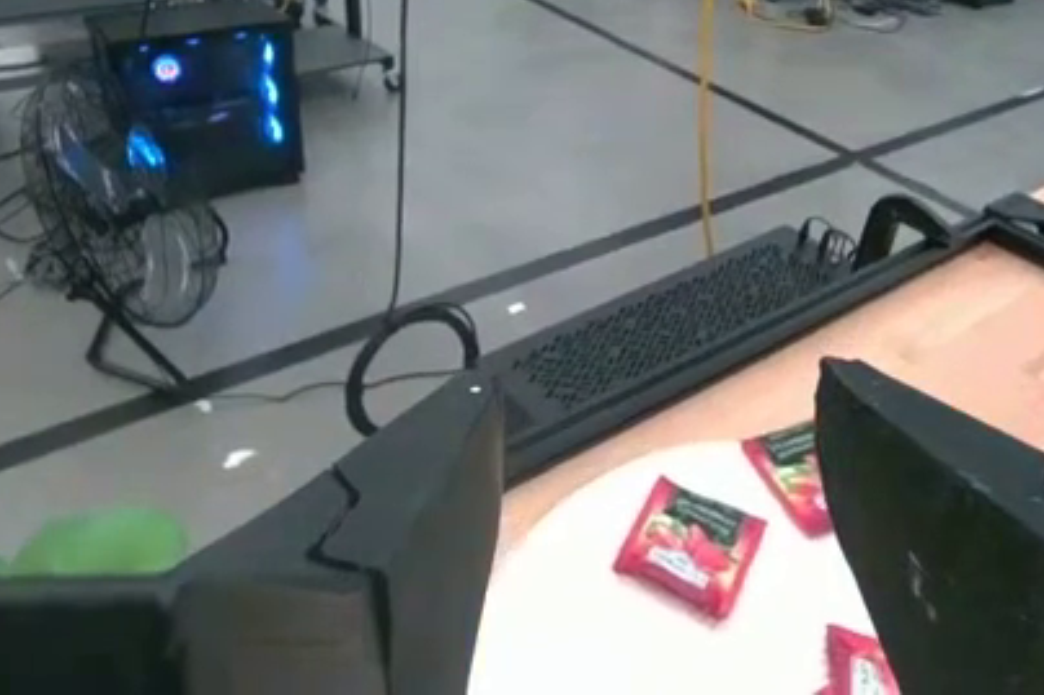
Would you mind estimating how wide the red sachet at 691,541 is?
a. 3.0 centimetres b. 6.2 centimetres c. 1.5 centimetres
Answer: b. 6.2 centimetres
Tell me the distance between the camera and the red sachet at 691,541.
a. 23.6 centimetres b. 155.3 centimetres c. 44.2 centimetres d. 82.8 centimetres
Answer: c. 44.2 centimetres
